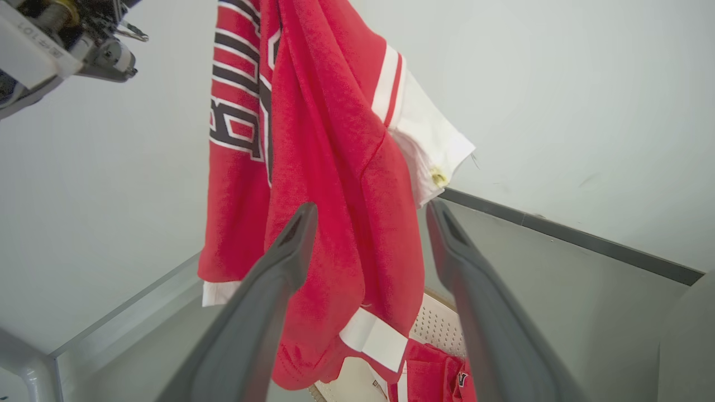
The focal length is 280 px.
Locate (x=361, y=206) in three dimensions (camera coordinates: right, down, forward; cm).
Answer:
(0.1, -0.9, 15.3)

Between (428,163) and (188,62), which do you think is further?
(188,62)

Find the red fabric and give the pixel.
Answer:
(436, 371)

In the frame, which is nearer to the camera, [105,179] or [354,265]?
[354,265]

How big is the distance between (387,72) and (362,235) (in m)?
0.089

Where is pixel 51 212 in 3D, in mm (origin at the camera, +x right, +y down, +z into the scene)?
(-594, -20, 502)

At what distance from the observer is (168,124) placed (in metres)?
0.578

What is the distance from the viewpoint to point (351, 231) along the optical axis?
0.153 m

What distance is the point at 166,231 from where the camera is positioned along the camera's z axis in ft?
2.162

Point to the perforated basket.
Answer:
[436, 327]

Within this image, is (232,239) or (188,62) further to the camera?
(188,62)

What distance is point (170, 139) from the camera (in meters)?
0.593

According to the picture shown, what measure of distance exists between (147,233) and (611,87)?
94.4 centimetres

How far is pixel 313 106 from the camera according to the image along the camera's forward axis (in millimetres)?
135

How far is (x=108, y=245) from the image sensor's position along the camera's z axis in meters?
0.590

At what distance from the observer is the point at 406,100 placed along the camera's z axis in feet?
0.505

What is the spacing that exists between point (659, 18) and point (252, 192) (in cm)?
56.7

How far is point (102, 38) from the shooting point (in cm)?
16.4

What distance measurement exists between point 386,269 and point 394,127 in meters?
0.077

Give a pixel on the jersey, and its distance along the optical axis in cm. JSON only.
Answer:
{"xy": [335, 139], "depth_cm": 14.2}
